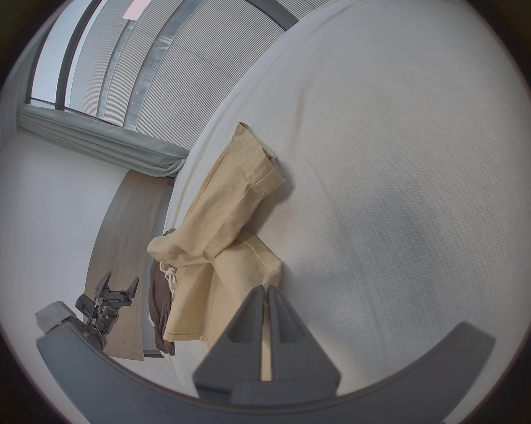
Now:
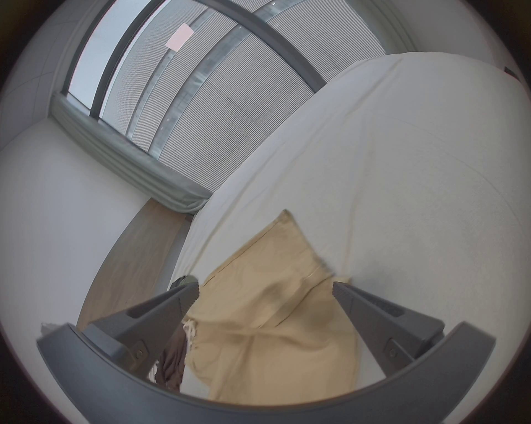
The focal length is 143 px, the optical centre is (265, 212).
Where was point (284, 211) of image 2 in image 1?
[240, 123]
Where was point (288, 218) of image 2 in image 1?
[243, 128]
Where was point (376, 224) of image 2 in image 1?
[328, 93]
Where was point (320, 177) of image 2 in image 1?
[275, 85]
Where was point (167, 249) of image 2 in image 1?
[153, 215]
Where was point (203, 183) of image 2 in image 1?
[180, 143]
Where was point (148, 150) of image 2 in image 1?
[117, 122]
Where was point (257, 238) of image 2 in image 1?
[219, 162]
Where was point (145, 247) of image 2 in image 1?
[132, 218]
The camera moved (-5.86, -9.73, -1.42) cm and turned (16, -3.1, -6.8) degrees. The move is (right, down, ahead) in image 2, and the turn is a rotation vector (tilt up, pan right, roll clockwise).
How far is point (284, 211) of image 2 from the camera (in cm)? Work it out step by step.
Match in image 1: (240, 123)
Lens distortion: too large to triangulate
Estimated depth ≈ 30.2 cm
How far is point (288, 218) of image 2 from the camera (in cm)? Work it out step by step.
Match in image 1: (243, 128)
Lens distortion: too large to triangulate
Estimated depth ≈ 29.0 cm
